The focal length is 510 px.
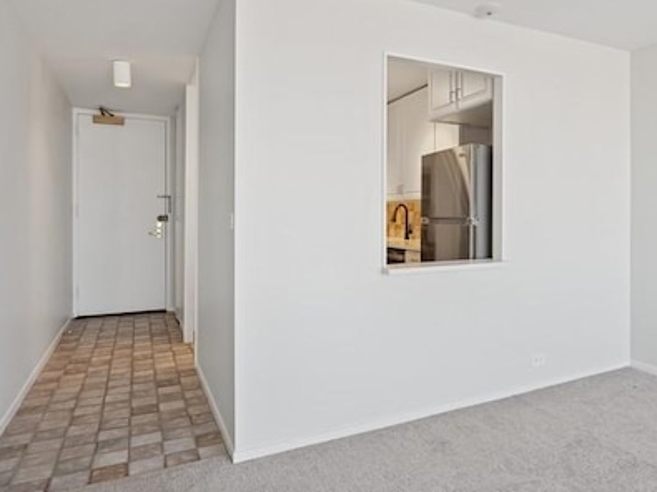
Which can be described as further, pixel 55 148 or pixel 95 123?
pixel 95 123

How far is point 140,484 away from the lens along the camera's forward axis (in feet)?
8.01

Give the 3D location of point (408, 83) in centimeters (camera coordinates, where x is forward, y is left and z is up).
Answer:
(487, -79, 159)

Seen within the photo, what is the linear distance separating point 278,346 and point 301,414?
0.38 metres

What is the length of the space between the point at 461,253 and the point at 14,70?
10.1 ft

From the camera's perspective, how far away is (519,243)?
3256 mm

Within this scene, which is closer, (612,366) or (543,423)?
(543,423)

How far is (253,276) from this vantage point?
102 inches

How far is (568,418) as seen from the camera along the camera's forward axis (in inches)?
113

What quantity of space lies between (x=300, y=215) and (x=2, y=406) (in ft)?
6.34

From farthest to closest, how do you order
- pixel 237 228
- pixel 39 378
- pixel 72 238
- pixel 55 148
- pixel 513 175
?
pixel 72 238, pixel 55 148, pixel 39 378, pixel 513 175, pixel 237 228

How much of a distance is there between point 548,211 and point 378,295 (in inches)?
55.3

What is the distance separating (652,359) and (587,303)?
666 mm

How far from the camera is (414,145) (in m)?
5.07

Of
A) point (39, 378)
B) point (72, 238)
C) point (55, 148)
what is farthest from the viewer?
point (72, 238)

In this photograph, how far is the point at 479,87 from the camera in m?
3.56

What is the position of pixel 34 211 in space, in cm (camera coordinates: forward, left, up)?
(382, 199, 25)

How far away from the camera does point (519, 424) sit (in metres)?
2.82

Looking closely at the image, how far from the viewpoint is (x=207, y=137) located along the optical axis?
3548 mm

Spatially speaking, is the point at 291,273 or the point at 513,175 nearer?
the point at 291,273

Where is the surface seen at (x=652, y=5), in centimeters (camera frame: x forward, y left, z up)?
(274, -192, 142)

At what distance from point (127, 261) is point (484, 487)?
519cm

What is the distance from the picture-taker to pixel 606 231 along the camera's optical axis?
11.7ft
